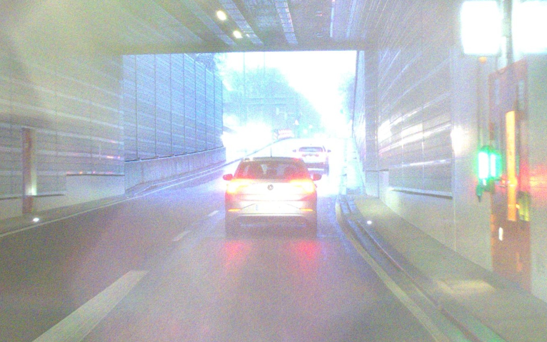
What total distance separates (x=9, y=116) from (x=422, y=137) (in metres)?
8.64

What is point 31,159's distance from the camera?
3147 centimetres

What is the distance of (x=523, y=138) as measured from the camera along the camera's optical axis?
613 inches

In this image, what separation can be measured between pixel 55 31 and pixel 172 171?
2256 cm

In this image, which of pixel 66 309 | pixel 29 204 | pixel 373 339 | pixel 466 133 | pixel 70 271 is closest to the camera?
pixel 373 339

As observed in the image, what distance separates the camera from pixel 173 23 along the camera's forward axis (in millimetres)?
38978

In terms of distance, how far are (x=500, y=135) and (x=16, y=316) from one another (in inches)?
268

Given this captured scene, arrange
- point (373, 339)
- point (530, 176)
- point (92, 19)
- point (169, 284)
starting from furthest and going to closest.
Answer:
point (92, 19) → point (169, 284) → point (530, 176) → point (373, 339)

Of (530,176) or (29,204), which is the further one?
(29,204)

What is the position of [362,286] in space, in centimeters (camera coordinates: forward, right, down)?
(1526, 97, 125)

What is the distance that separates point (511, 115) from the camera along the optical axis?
52.7 feet

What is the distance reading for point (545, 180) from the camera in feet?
45.8

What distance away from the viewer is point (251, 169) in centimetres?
2481

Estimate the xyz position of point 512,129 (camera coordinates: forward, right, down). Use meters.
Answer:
(16.13, 2.76, -0.47)

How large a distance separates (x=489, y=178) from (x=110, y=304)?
632cm

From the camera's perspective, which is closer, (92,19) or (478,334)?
(478,334)

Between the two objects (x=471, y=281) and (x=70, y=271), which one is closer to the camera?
(x=471, y=281)

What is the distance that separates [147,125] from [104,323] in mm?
39488

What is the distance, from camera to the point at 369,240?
76.8 ft

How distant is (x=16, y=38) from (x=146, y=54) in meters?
21.4

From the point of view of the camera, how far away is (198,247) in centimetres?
2170

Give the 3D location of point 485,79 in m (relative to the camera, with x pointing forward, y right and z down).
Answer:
(18.06, 2.75, -1.18)

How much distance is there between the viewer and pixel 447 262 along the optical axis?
719 inches
